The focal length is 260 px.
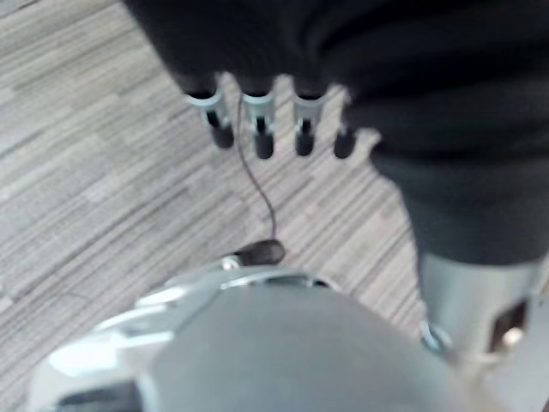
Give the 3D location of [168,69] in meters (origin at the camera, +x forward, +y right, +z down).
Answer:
(0.069, -0.030, -0.038)

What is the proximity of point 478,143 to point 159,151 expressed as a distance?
2.180 feet

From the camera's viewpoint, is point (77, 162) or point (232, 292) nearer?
point (232, 292)

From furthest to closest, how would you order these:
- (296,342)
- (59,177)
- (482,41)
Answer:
(59,177) → (296,342) → (482,41)

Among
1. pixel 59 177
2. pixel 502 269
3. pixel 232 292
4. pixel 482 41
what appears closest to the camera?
pixel 482 41

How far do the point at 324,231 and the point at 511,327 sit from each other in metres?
0.513

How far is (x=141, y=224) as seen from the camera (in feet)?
1.869

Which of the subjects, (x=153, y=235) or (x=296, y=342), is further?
(x=153, y=235)

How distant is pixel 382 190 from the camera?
0.695 m

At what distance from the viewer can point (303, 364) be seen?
12.0cm

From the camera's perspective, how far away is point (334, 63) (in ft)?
0.198

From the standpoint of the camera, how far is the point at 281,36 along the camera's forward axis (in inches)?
2.10

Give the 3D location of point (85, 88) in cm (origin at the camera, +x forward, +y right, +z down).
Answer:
(63.0, -48.0, -30.2)

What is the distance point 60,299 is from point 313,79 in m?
0.654

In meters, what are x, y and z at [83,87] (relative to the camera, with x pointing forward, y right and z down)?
(0.631, -0.484, -0.306)

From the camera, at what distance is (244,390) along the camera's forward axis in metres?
0.112

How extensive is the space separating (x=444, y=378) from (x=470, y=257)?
7.1cm

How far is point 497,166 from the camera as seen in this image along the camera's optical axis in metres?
0.069

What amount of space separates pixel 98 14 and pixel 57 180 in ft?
1.585

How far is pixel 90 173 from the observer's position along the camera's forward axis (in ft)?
1.905

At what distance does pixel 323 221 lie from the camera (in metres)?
0.644

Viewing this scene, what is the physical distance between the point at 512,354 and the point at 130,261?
0.834 metres

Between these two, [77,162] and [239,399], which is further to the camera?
[77,162]
